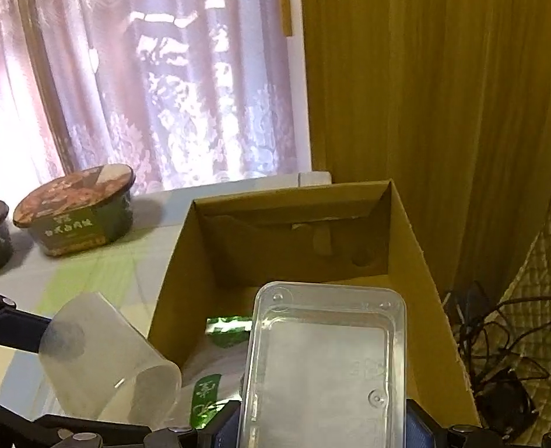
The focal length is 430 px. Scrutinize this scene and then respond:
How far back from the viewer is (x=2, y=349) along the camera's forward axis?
0.487m

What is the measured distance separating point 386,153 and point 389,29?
219 millimetres

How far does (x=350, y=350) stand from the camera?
127 mm

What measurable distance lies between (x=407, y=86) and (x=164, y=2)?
3.398 ft

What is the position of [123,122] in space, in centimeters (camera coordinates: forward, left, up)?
(155.3, 57.4, 39.8)

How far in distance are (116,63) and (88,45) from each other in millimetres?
132

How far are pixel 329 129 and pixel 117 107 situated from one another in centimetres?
109.1

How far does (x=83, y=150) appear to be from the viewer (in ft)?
5.126

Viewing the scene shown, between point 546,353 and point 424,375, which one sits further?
point 546,353

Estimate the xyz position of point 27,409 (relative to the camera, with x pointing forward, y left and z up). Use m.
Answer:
(0.405, 0.290, -0.193)

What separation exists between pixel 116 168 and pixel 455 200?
0.608 m

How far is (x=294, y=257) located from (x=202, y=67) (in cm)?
117.1

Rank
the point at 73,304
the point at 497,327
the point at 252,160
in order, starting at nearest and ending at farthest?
the point at 73,304 < the point at 497,327 < the point at 252,160

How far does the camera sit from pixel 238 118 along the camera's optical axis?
156.5cm

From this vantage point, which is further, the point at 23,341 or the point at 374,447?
the point at 23,341

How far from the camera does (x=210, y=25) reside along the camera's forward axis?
137.2 centimetres

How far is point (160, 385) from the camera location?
15.9 centimetres

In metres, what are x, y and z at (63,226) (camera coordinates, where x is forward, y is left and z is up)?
(0.599, 0.316, 0.008)

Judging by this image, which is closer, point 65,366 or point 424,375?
point 65,366

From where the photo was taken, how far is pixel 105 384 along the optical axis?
0.149 meters

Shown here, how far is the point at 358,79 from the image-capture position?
661 millimetres

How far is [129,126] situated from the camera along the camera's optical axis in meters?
1.568

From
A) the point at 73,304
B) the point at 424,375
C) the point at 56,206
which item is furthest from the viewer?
the point at 56,206
